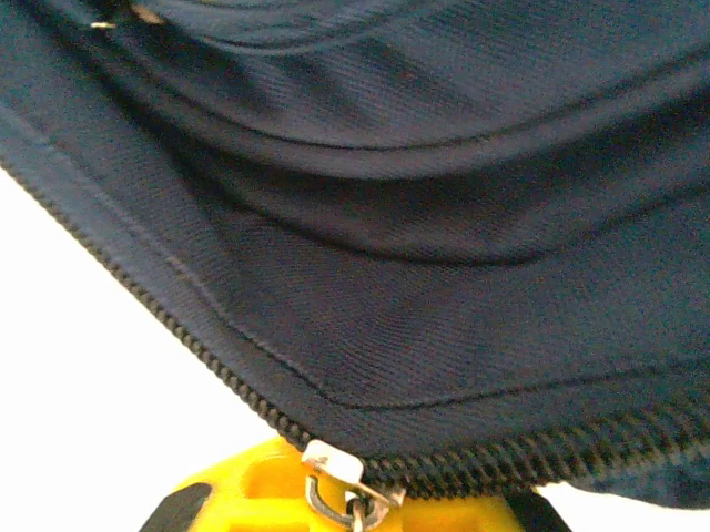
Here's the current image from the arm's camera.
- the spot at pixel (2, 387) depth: 19.3 centimeters.
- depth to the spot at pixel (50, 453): 19.2 centimeters.
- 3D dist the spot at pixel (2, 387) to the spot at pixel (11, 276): 5.3 centimeters.
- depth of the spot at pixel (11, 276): 18.0 centimeters.
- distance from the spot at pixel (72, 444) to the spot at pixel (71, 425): 1.0 centimeters.
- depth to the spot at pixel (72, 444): 18.7 centimeters.
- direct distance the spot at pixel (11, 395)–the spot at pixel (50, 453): 3.1 centimeters.
